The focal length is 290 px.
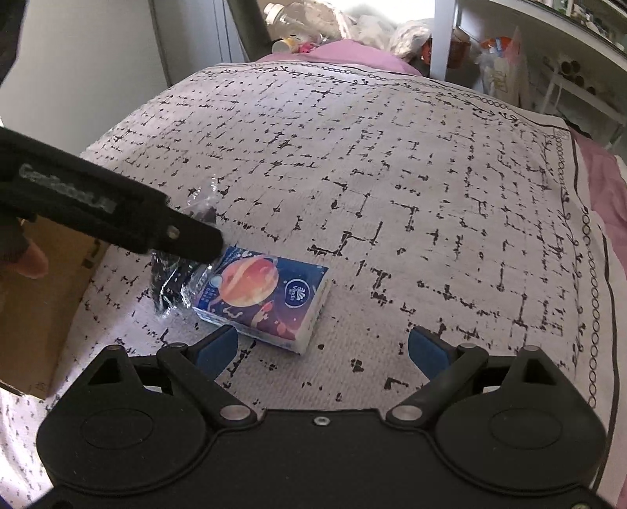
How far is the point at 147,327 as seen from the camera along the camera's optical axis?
173mm

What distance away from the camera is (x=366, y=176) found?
0.257 meters

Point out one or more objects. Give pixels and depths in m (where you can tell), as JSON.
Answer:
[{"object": "tissue pack", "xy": [262, 300], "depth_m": 0.155}, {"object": "box", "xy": [35, 314]}]

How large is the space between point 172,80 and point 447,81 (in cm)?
139.4

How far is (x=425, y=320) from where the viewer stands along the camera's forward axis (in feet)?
0.548

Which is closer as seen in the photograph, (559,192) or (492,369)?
(492,369)

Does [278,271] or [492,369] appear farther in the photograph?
[278,271]

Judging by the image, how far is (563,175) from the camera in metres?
0.267

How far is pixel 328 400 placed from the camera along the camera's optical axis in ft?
0.465

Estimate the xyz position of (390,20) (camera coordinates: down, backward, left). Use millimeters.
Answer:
(-749, -674, -213)

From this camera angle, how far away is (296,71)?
436 mm

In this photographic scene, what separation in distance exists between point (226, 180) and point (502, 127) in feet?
1.202

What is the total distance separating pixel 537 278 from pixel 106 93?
161.0 centimetres

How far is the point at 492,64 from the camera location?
55.8cm

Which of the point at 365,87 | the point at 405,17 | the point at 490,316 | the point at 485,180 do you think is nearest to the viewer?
the point at 490,316

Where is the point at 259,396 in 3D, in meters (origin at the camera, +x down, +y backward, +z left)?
(0.075, -0.143, 0.034)

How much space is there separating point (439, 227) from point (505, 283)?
67mm

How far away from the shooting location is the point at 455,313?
0.169 m
